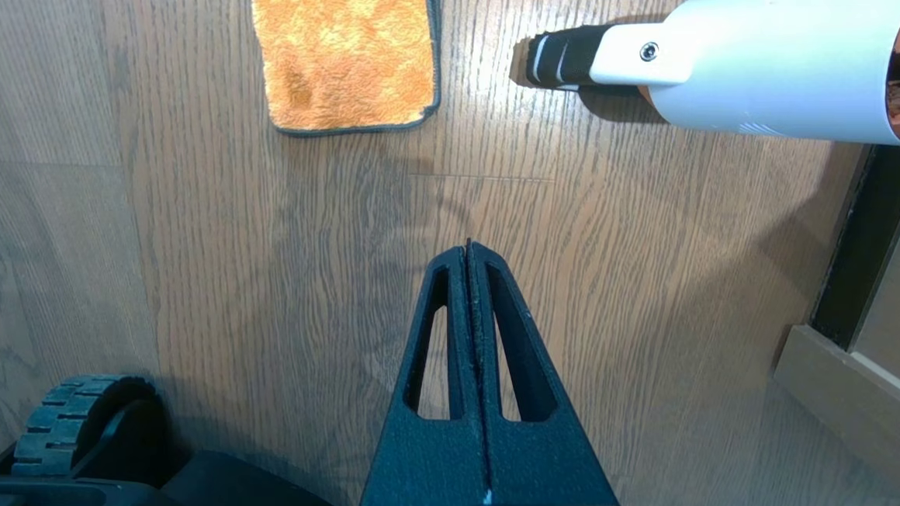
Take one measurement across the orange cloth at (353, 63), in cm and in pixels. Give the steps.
True size ≈ 13.7 cm
Endpoints: (263, 66), (434, 62)
Size in the image = sqrt((434 - 263)^2 + (66 - 62)^2) = 171 px
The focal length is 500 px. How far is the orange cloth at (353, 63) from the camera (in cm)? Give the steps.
Depth = focal length * true size / size in the image = 500 * 13.7 / 171 = 40.1 cm
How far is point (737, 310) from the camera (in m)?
0.471
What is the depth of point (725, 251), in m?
0.448
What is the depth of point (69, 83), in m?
0.413
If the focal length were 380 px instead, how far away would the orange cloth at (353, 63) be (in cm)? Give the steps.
Depth = focal length * true size / size in the image = 380 * 13.7 / 171 = 30.4 cm
